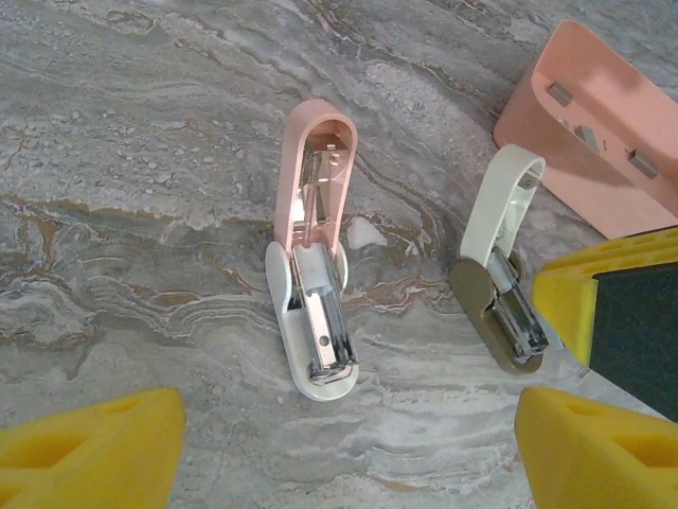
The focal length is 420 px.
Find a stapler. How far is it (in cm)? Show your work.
Pixel: (307, 265)
Endpoints: (311, 100), (311, 399)
Size in the image = 399 − 100 = 299 px
Actual size ≈ 11.0 cm
Distance = focal length × actual size / size in the image = 420 × 11.0 / 299 = 15.5 cm
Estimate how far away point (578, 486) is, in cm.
6.9
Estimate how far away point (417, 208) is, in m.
0.231
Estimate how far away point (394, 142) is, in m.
0.246
